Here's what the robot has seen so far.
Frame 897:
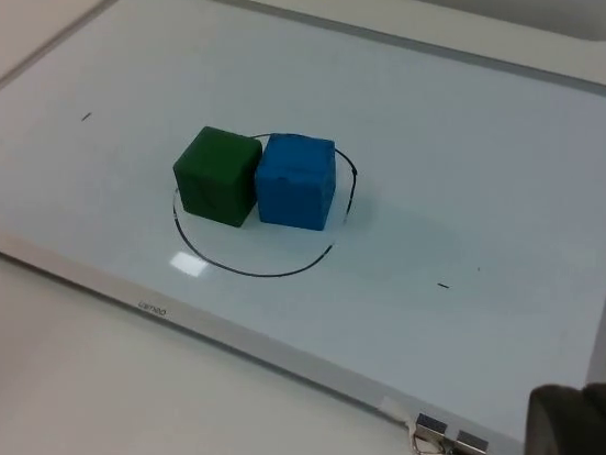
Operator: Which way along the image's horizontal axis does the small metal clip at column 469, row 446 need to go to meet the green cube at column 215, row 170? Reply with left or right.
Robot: Left
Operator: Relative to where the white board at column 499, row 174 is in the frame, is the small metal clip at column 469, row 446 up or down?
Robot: Down
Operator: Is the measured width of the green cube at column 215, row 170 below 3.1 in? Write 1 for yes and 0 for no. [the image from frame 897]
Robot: 1
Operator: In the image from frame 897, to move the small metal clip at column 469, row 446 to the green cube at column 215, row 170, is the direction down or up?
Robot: Up
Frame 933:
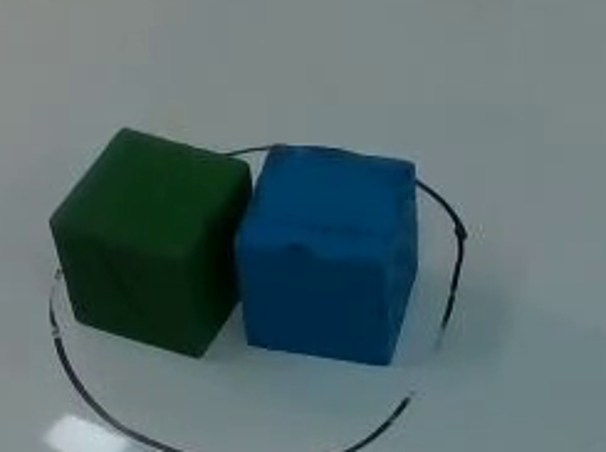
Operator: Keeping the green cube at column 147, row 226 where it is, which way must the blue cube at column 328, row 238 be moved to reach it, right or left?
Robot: Left
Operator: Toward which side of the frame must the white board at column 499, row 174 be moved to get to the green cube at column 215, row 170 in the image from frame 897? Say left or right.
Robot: Left
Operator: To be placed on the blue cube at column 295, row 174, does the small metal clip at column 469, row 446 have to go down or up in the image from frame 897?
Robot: Up
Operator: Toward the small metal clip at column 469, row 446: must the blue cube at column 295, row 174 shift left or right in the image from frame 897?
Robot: Right
